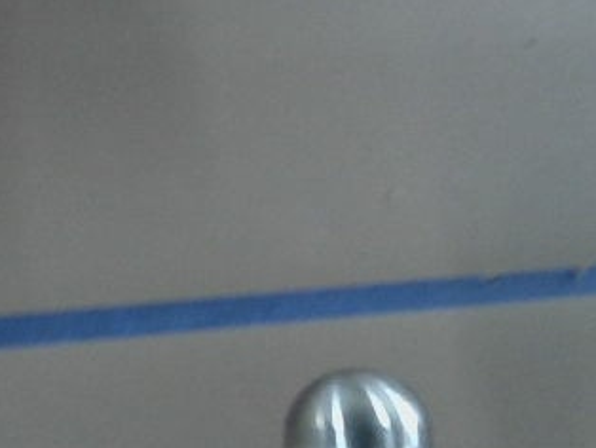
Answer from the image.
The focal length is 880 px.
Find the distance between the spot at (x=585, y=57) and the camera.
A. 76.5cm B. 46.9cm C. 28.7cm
C
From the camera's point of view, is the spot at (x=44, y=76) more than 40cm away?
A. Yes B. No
B
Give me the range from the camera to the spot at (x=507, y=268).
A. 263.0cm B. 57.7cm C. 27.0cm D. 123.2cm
C
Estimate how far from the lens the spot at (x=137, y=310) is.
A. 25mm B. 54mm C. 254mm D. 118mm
C
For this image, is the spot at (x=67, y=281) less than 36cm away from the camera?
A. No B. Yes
B
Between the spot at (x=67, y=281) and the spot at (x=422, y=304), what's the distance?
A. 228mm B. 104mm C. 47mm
B
